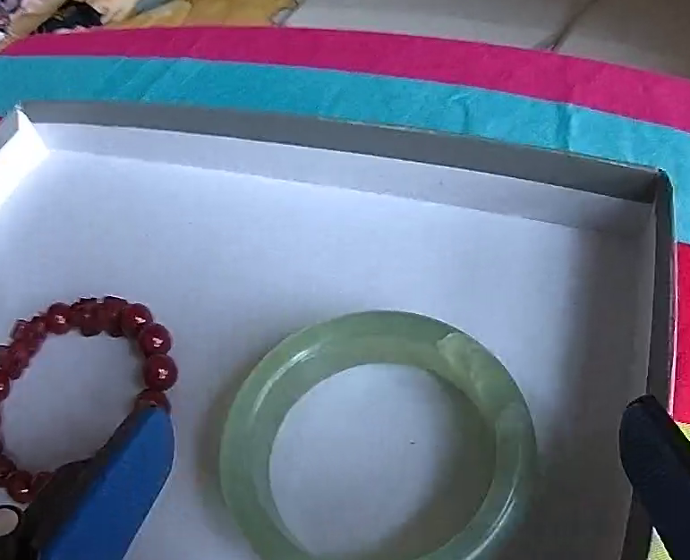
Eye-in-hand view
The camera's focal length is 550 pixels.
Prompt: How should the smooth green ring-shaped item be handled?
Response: Grip it gently by its rim and avoid dropping or knocking it, as it may crack.

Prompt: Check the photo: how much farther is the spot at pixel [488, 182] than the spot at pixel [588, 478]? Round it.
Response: 5 cm.

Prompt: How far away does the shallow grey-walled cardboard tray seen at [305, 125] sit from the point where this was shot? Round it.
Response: 18 cm.

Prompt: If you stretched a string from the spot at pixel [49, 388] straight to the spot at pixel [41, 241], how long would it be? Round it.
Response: 7 cm.

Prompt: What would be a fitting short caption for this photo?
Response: Two bracelets in a shallow box

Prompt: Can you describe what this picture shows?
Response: A gripper with a blue-and-black jaw reaches over a shallow white-lined box holding a pale green bangle and a dark red beaded bracelet, on a brightly striped cloth.

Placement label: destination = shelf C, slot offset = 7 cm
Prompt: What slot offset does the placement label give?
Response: 7 cm

